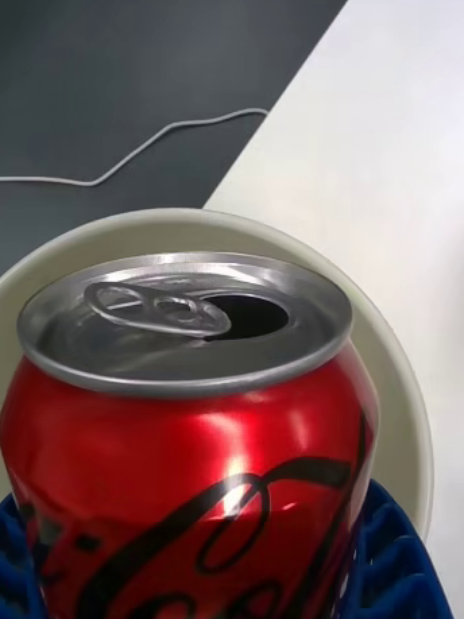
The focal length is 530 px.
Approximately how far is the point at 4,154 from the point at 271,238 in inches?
48.22

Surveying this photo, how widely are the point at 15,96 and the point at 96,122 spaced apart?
0.711ft

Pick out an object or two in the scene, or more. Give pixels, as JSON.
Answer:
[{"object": "can", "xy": [193, 468]}]

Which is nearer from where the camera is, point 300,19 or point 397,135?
point 397,135

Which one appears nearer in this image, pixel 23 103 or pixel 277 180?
pixel 277 180

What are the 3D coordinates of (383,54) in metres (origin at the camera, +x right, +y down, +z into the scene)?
(0.144, -0.243, 0.511)

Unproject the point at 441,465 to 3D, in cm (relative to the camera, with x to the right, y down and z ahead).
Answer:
(17.5, 13.1, 45.4)

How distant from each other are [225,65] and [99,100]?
1.071 feet

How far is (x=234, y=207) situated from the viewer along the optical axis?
1.564ft

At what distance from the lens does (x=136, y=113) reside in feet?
4.211

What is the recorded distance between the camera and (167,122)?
1.285 meters

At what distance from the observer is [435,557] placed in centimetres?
44.1

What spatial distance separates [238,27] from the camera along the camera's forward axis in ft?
4.369

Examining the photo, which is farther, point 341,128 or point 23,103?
point 23,103

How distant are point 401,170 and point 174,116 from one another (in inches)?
36.02

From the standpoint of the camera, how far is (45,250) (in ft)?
0.731

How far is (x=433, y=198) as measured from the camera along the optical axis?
19.32 inches

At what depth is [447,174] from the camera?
0.495 meters
